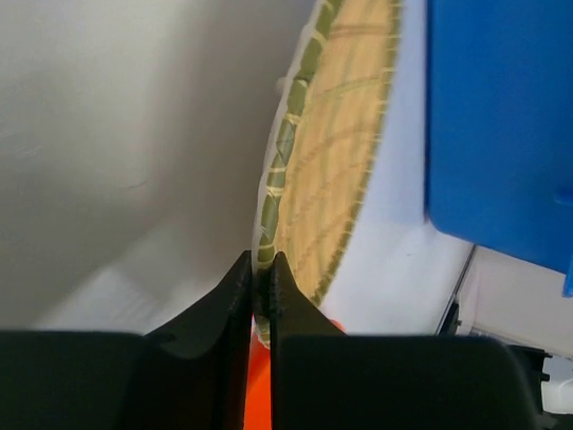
Out of the surface at (102, 326) and the woven plate near (337, 154), which is closer in?
a. the surface at (102, 326) b. the woven plate near (337, 154)

a

What depth would a depth sensor at the camera report for the surface at (332, 7)?
a. 0.062 m b. 0.129 m

b

If I'm looking through this camera, how far away is the surface at (554, 155)?
a. 0.327 m b. 0.646 m

a

Please determine whether the surface at (424, 201) is closer to the camera than the surface at (227, 287).
a. No b. Yes

a

please estimate depth for the surface at (416, 296)
a. 0.986 m b. 0.497 m c. 0.250 m

b

